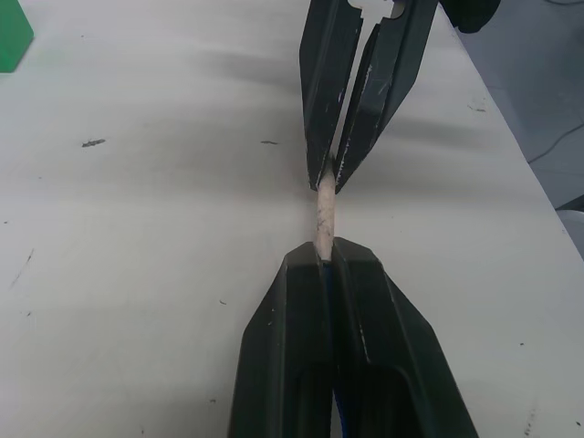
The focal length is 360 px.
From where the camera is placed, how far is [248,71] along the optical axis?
6.12 inches

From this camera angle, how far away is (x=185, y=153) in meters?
0.12

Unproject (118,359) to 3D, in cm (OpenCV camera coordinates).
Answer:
(-4.1, 3.4, 8.4)

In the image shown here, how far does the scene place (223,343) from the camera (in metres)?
0.09

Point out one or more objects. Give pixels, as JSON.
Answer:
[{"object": "lace", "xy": [324, 208]}]

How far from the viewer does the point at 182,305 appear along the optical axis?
0.306ft

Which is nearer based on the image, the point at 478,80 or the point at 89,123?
the point at 89,123

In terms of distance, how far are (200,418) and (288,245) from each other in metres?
0.05

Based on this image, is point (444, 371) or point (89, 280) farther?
point (89, 280)

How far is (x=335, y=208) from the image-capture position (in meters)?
0.12

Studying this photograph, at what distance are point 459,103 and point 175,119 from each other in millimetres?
121

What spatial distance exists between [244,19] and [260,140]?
9.1 cm

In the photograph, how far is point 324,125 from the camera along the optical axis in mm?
101

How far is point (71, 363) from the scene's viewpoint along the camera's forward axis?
8.3 centimetres

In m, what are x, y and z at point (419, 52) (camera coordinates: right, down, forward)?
(0.037, -0.047, 0.102)

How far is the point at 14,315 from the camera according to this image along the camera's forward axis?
8.9cm

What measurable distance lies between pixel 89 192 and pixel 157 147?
27mm

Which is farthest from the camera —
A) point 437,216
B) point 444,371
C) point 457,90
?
point 457,90
